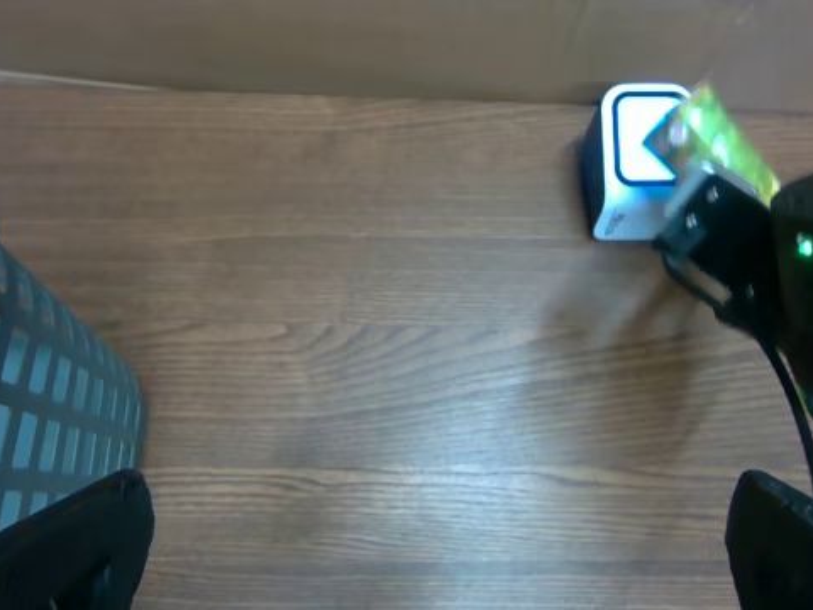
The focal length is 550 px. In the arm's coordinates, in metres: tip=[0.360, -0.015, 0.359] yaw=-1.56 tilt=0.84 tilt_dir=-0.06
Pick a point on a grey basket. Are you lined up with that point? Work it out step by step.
Grey basket: pixel (16, 412)
Going straight down, the gripper lands at: (394, 520)
Error right in the picture ≈ -0.185 m
Error up in the picture ≈ 0.044 m
Picture right, in the arm's axes = (cos(yaw), sin(yaw)) = (cos(-1.56), sin(-1.56)) = (0.011, -1.000)
Picture up, in the arm's axes = (-sin(yaw), cos(yaw)) = (1.000, 0.011)
Move = error right · picture right + error up · picture up = -0.185 · (0.011, -1.000) + 0.044 · (1.000, 0.011) = (0.042, 0.185) m
Goal = tip + move = (0.360, -0.015) + (0.042, 0.185) = (0.402, 0.170) m
Length of the move = √(0.042² + 0.185²) = 0.190 m
Lined up (within 0.02 m)? 0.190 ≥ 0.02, so no
